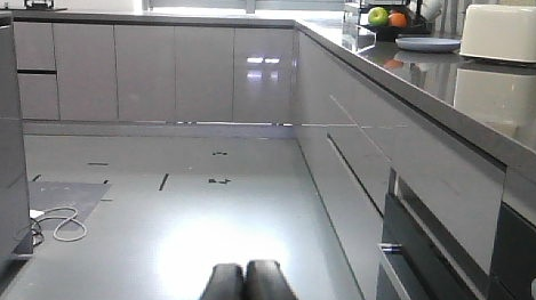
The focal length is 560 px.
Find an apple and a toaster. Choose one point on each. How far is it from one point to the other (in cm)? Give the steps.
Apple: at (378, 14), depth ~ 219.7 cm
Toaster: at (513, 34), depth ~ 153.0 cm
Offset in the image plane ~ 30.2 cm
Depth offset = 219.7 - 153.0 = 66.7 cm
Straight-line distance = sqrt(offset in the image plane**2 + depth offset**2) = sqrt(30.2**2 + 66.7**2) = 73.2 cm
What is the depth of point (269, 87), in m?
3.910
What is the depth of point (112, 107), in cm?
391.9
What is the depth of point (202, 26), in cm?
377.5
